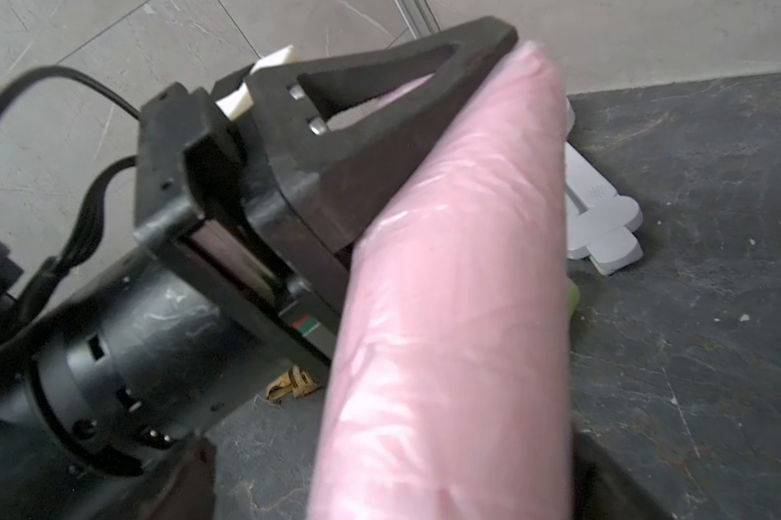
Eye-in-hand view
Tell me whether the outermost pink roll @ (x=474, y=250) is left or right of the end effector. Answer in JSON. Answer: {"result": "right"}
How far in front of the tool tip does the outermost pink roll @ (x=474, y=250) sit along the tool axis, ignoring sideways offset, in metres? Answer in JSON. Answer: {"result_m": 0.011}
